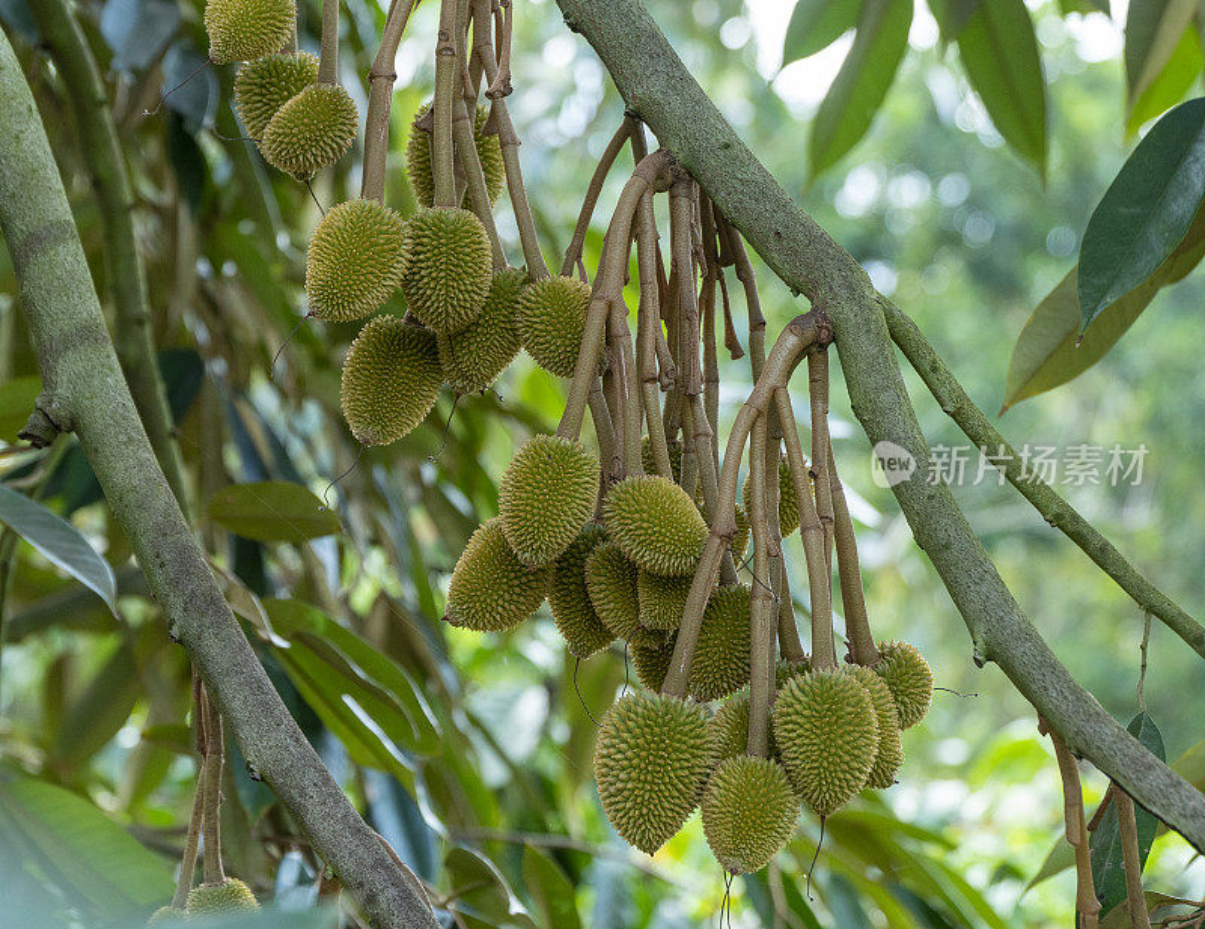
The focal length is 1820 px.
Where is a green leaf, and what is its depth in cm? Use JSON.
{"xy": [271, 512], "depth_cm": 154.1}
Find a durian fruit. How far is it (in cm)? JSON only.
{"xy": [651, 765], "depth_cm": 108.0}
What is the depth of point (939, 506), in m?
1.044
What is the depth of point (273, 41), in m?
1.241
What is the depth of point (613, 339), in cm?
116.4
